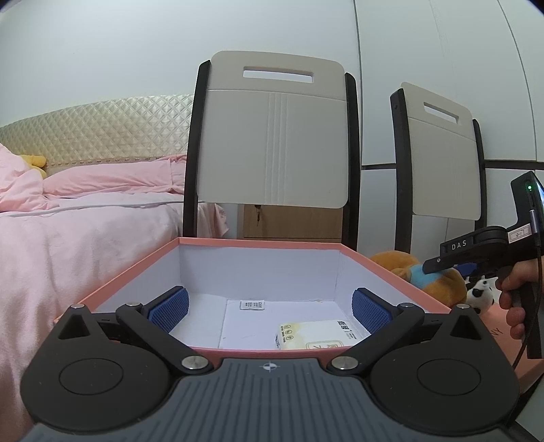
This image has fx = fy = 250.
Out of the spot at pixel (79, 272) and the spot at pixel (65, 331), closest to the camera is the spot at pixel (65, 331).
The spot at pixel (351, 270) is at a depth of 400 mm.
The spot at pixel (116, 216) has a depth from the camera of 307 mm.
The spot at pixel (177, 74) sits 1140 mm from the camera.
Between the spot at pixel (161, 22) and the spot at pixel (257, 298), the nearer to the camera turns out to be the spot at pixel (257, 298).
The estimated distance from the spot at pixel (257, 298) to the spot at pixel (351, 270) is 178 mm.
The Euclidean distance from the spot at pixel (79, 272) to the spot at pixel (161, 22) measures 1649 mm.
